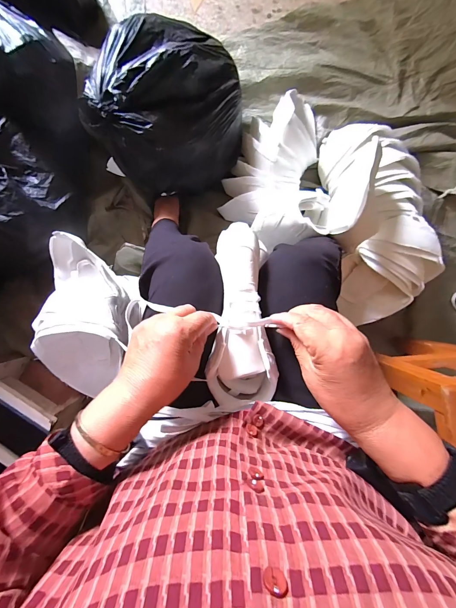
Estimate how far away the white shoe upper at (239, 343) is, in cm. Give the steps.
Edges: (229, 224), (247, 404)
True size ≈ 24.0 cm
Apparent size = √((247 - 229)² + (404 - 224)²) = 181 px
Focal length ≈ 270 px
Depth = focal length × true size / apparent size = 270 × 24.0 / 181 = 35.8 cm
